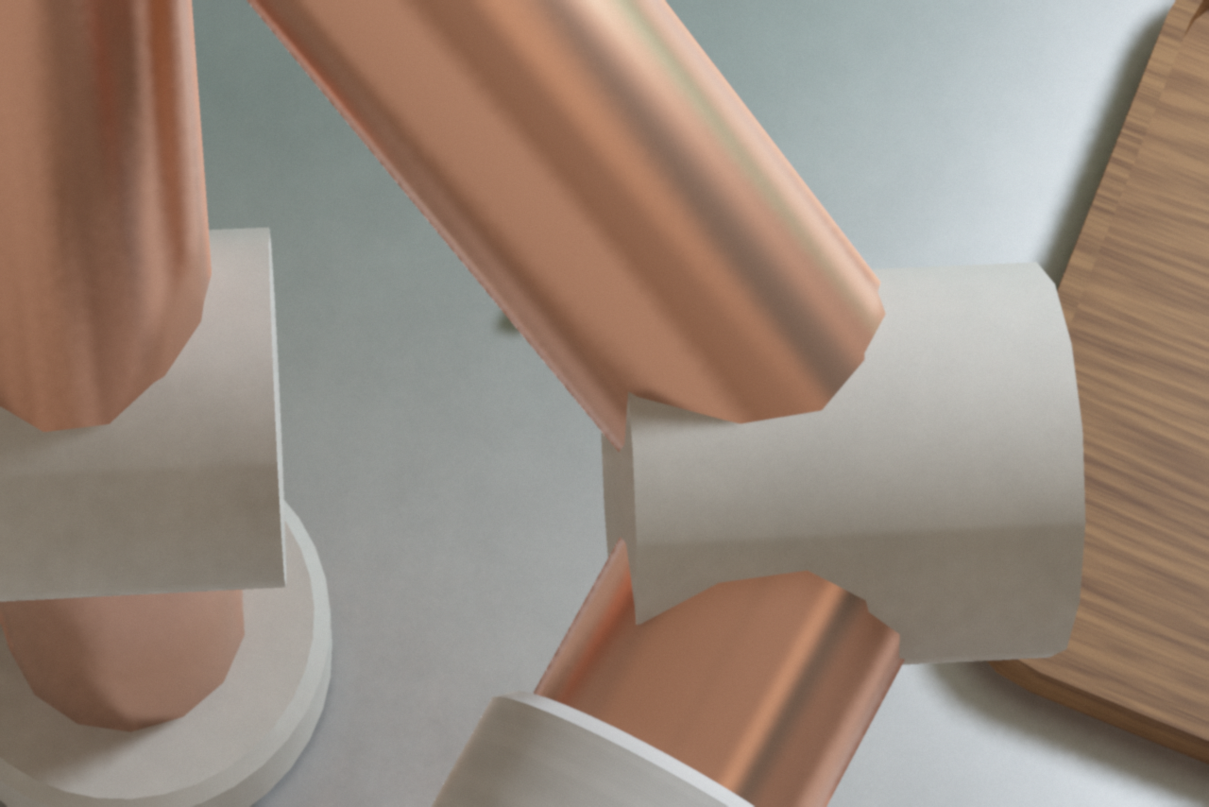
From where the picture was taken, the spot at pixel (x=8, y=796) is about 91.4 cm away.
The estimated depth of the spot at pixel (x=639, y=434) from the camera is 67.3 cm.
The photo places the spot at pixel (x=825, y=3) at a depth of 103.2 cm.
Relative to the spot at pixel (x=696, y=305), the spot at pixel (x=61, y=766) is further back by 23.5 cm.
